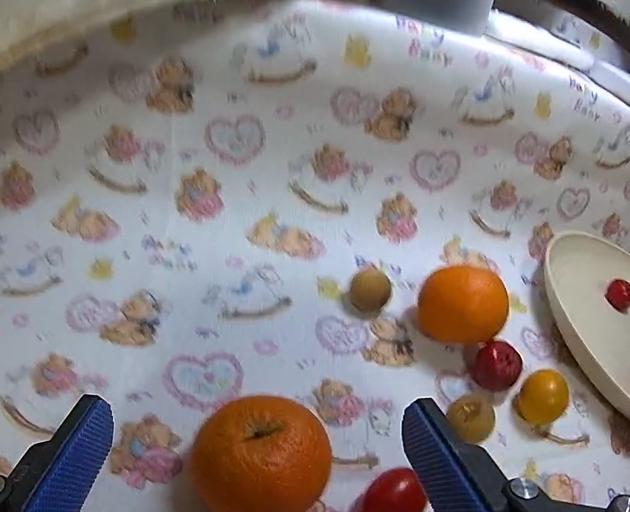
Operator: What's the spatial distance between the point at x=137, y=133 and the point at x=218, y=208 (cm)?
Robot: About 7.1cm.
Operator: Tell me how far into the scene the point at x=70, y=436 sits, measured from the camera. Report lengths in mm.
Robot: Depth: 75mm.
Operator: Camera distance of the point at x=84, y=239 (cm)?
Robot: The camera is 23.0cm from the point at x=84, y=239.
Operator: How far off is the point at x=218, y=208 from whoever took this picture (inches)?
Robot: Somewhere near 10.1in.
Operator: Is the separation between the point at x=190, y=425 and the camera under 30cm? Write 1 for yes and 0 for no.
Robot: 1
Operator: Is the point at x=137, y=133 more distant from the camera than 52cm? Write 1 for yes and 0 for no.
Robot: 0
